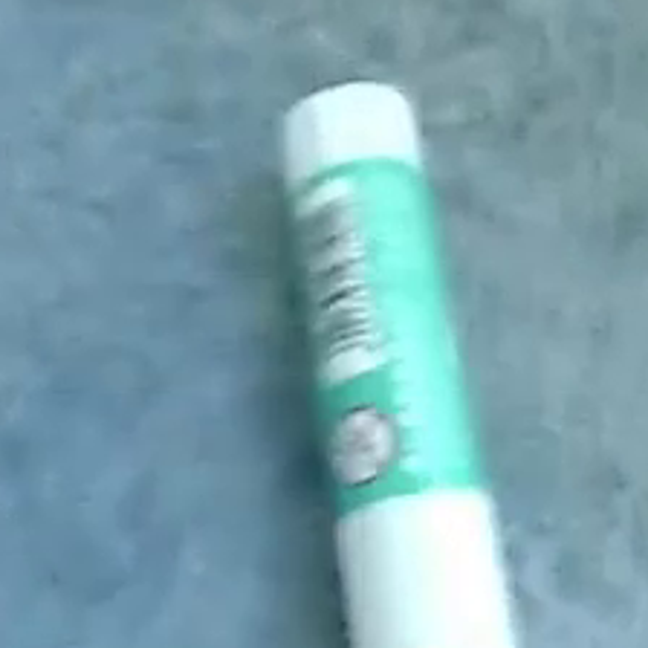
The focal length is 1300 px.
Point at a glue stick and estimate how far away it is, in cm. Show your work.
Pixel: (418, 519)
Endpoints: (316, 397), (461, 375)
Span in the image = √((461 − 316)² + (397 − 375)²) = 147 px
True span ≈ 1.9 cm
Depth = focal length × true span ÷ span in the image = 1300 × 1.9 ÷ 147 = 16.8 cm
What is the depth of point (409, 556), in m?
0.158
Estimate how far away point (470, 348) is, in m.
0.187
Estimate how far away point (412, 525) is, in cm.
15.9
